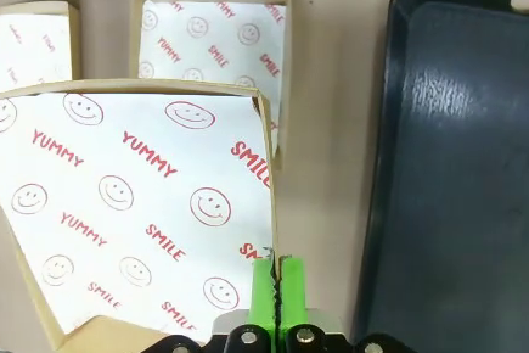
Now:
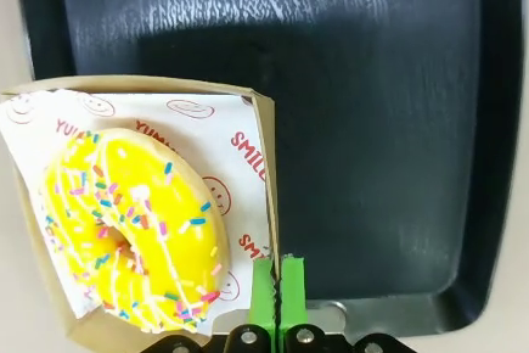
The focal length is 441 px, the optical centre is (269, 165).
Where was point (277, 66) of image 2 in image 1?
[522, 222]
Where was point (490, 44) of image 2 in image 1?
out of view
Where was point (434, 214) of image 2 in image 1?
out of view
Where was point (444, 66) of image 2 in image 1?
out of view
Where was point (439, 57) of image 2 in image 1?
out of view
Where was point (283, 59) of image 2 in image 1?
[526, 218]
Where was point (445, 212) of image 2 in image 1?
out of view
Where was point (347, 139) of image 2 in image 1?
out of view
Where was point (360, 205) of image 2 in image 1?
out of view
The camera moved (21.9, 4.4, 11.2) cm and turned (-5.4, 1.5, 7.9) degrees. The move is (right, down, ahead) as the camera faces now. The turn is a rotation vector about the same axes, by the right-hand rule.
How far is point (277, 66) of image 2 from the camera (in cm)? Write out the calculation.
Same point in image 1: (522, 222)
Lens distortion: too large to triangulate
Estimated depth ≈ 25.1 cm
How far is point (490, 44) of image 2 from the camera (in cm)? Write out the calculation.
Same point in image 1: out of view, so can't triangulate
Estimated depth ≈ 22.7 cm
